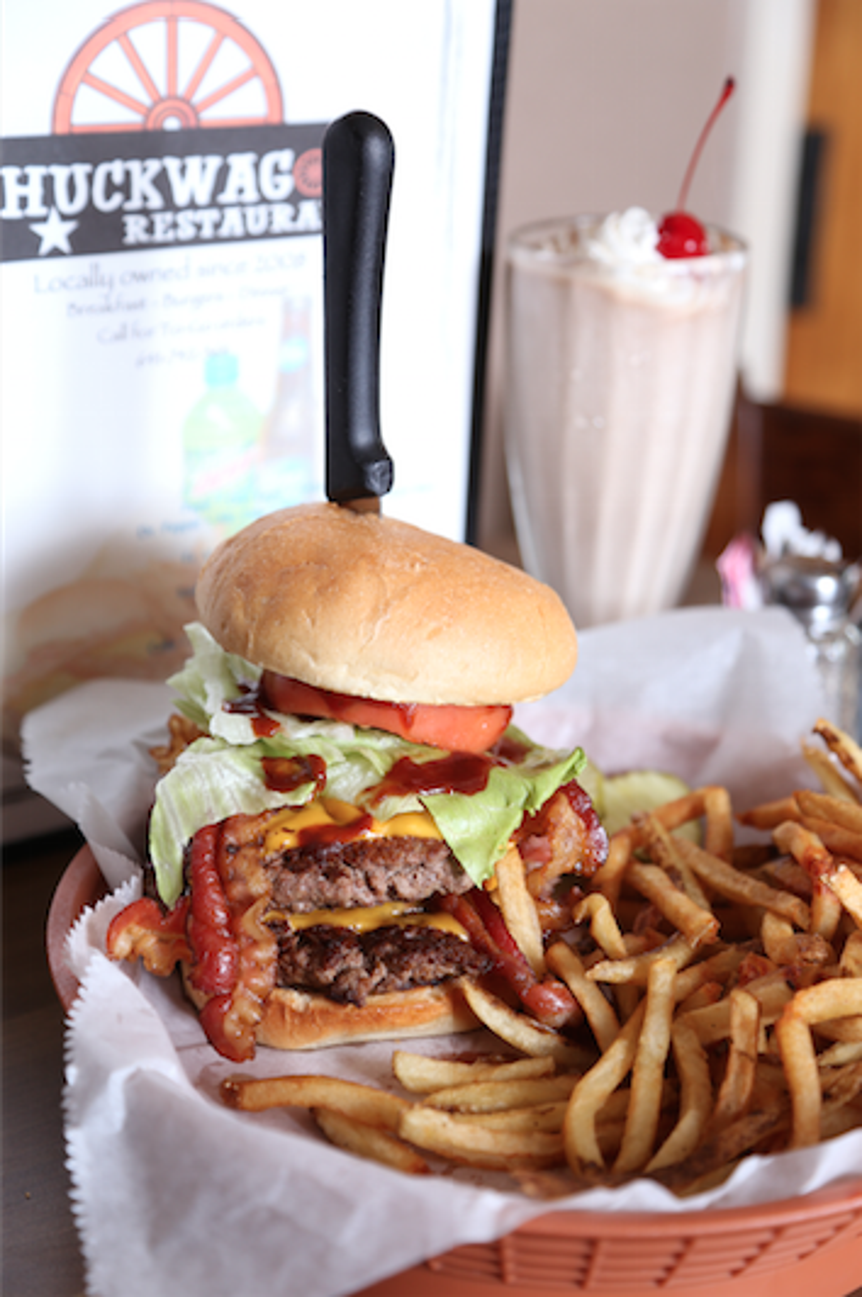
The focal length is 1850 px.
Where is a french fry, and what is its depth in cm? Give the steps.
Position in the image: (648, 1069)
Opposite edges: (629, 1171), (665, 959)
Size in the image = sqrt((665 - 629)**2 + (1171 - 959)**2) = 215 px
Real size ~ 5.8 cm
Distance from the camera = focal length * real size / size in the image = 1850 * 5.8 / 215 = 49.9 cm
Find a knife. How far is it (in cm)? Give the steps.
Position in the image: (354, 302)
Opposite edges: (354, 113), (359, 512)
Size in the image = sqrt((359 - 354)**2 + (512 - 113)**2) = 399 px
Real size ~ 12.2 cm
Distance from the camera = focal length * real size / size in the image = 1850 * 12.2 / 399 = 56.6 cm
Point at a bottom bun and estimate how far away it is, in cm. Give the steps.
Position in the image: (356, 1018)
Opposite edges: (198, 1006), (473, 1013)
Size in the image = sqrt((473 - 198)**2 + (1013 - 1006)**2) = 275 px
Real size ~ 8.1 cm
Distance from the camera = focal length * real size / size in the image = 1850 * 8.1 / 275 = 54.5 cm
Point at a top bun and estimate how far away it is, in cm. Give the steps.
Position in the image: (385, 611)
Opposite edges: (205, 573), (575, 650)
Size in the image = sqrt((575 - 205)**2 + (650 - 573)**2) = 378 px
Real size ~ 11.3 cm
Distance from the camera = focal length * real size / size in the image = 1850 * 11.3 / 378 = 55.3 cm
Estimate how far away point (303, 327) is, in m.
0.671
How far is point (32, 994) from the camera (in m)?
0.583
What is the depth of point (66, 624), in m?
0.647
